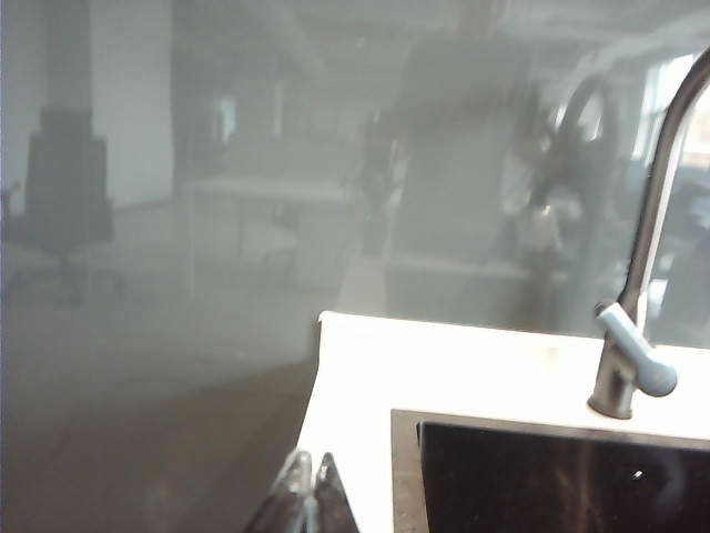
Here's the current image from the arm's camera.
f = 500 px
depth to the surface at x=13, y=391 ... 678 mm
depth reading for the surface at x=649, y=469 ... 499 mm
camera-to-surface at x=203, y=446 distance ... 686 mm
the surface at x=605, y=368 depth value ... 554 mm
